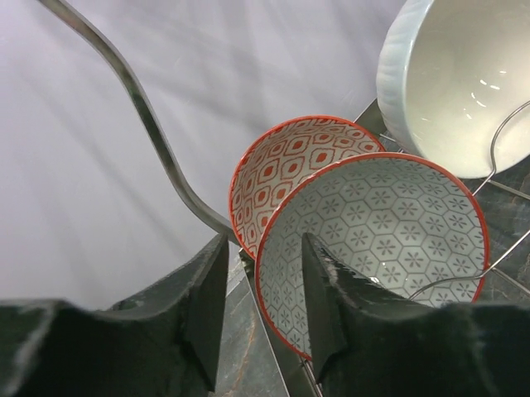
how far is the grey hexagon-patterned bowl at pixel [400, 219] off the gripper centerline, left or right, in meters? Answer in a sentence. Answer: In the left-right direction, the grey hexagon-patterned bowl at pixel [400, 219] is displaced from the claw by 0.079 meters right.
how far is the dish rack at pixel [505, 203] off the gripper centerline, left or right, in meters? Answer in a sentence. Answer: In the left-right direction, the dish rack at pixel [505, 203] is displaced from the claw by 0.164 meters right.
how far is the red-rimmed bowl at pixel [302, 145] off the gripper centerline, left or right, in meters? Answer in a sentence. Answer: In the left-right direction, the red-rimmed bowl at pixel [302, 145] is displaced from the claw by 0.029 meters right.
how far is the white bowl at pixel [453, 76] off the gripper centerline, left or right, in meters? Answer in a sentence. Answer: In the left-right direction, the white bowl at pixel [453, 76] is displaced from the claw by 0.114 meters right.
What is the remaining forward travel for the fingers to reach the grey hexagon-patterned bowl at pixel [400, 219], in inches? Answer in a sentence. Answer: Along the gripper's pointing direction, the grey hexagon-patterned bowl at pixel [400, 219] lies ahead of the fingertips by 1.2 inches.
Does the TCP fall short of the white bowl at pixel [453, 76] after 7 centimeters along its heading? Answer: yes
